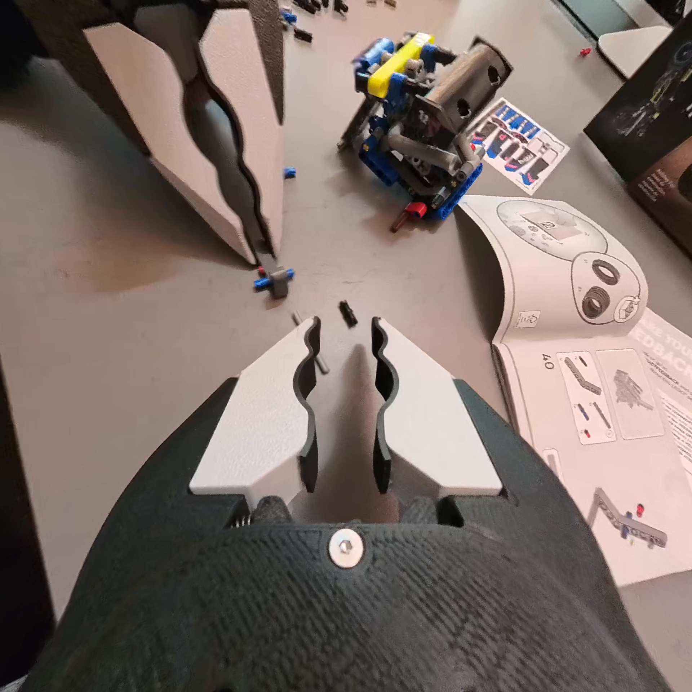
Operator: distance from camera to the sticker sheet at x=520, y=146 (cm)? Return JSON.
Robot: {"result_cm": 25.2}
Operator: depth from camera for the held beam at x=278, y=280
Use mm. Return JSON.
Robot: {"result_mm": 159}
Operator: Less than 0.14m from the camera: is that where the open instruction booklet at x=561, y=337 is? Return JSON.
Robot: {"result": false}
